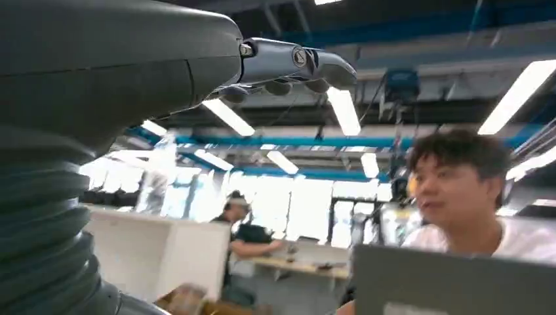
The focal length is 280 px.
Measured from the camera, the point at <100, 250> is 83.6cm away.
